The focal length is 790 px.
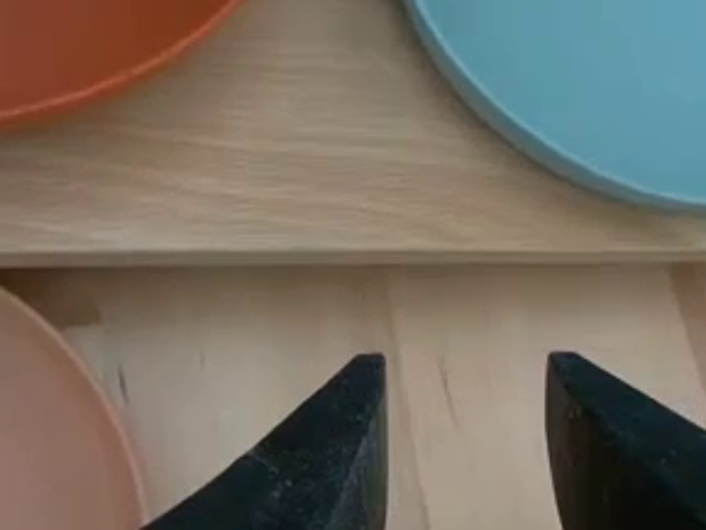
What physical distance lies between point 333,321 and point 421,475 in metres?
0.057

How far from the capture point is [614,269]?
289 mm

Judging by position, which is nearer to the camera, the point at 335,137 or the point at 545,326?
the point at 335,137

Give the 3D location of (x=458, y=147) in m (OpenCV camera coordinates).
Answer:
(0.033, -0.036, 0.243)

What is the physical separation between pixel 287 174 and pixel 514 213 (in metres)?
0.070

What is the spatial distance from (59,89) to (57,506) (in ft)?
0.377

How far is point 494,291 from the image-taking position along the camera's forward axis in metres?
0.277

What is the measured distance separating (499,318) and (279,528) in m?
0.219

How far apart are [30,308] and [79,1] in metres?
0.092

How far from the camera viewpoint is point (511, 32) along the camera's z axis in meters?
0.260

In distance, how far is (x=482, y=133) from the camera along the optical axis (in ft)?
0.806

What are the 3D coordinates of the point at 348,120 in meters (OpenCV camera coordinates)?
(-0.001, -0.043, 0.238)

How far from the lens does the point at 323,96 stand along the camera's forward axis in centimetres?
23.9

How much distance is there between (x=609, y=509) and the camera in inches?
3.26

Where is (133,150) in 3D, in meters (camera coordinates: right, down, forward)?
(-0.060, -0.032, 0.222)

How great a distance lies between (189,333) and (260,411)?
0.108 feet

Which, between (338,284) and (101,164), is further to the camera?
(338,284)

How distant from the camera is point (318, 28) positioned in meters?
0.247

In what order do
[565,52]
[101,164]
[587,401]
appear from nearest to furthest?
[587,401] < [101,164] < [565,52]

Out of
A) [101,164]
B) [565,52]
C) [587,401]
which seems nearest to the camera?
[587,401]

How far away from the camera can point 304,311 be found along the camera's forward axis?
0.261 m

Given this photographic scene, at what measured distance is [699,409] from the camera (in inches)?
10.90

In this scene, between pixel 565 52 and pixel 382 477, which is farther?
pixel 565 52
